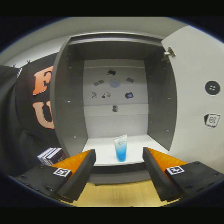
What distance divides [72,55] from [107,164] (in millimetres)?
513

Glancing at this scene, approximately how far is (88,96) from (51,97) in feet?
1.131

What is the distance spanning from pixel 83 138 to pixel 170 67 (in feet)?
1.792

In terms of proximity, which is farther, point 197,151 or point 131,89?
point 131,89

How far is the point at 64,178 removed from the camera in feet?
0.201

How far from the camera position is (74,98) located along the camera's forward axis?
41.5 centimetres

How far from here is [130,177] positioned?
45.3cm

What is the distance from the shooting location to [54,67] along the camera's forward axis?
9.20 inches

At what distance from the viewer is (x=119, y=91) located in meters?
0.589

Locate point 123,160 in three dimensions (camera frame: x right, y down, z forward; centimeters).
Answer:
(3.9, 20.5, 33.4)

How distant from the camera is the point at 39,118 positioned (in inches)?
27.41

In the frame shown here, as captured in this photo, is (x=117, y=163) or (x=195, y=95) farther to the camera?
(x=117, y=163)

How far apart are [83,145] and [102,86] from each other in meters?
0.392

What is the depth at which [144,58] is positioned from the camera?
20.31 inches

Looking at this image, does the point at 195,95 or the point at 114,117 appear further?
the point at 114,117

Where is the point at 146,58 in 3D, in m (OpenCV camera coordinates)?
(0.200, -0.375, 0.505)

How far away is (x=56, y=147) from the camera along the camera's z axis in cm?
54.2
